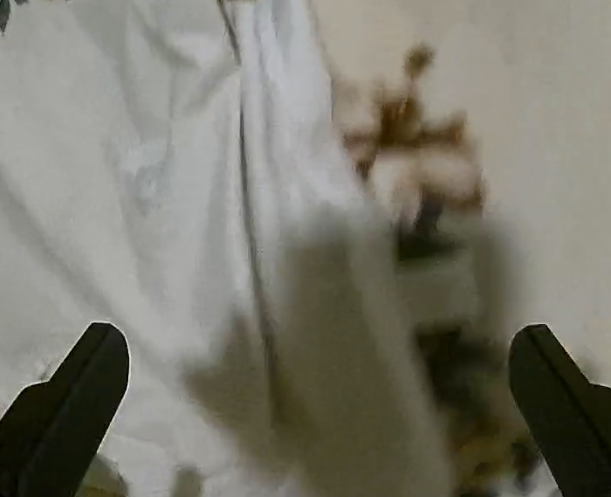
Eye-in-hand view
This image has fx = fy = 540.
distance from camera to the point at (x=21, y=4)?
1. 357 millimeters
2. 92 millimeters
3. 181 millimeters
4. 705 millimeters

1. 357 millimeters

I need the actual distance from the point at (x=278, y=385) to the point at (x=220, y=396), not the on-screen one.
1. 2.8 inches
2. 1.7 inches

2. 1.7 inches

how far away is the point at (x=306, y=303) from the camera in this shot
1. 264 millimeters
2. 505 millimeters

1. 264 millimeters

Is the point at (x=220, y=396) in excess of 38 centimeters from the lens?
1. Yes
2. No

2. No

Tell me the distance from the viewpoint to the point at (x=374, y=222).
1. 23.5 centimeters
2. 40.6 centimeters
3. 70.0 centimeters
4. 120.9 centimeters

1. 23.5 centimeters

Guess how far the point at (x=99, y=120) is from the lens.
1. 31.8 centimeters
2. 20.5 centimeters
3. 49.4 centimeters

1. 31.8 centimeters

